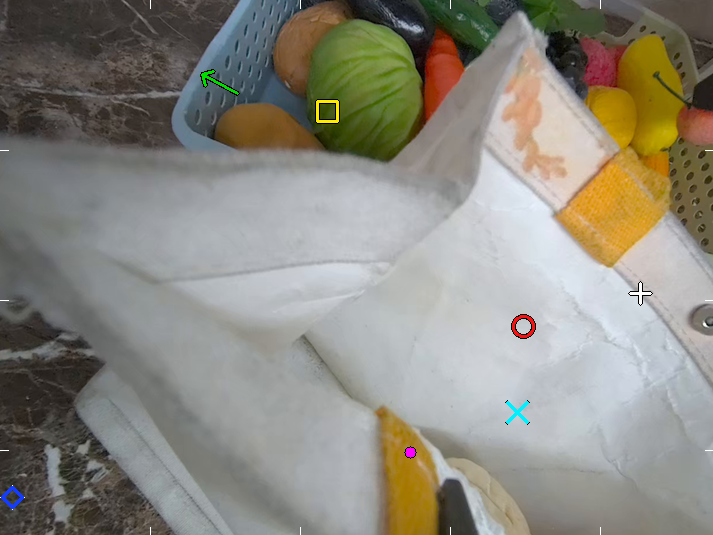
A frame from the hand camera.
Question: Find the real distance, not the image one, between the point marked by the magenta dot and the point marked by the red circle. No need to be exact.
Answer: 15 centimetres.

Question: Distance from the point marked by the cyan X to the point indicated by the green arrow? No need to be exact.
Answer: 27 centimetres.

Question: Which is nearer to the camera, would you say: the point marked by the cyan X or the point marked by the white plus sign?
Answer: The point marked by the white plus sign.

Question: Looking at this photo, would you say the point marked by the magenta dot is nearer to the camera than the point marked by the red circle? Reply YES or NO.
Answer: YES.

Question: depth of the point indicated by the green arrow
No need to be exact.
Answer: 25 centimetres.

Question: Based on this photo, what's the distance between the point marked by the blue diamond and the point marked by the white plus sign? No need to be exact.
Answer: 33 centimetres.

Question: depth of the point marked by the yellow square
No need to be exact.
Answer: 27 centimetres.

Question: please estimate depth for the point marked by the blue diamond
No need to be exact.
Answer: 23 centimetres.

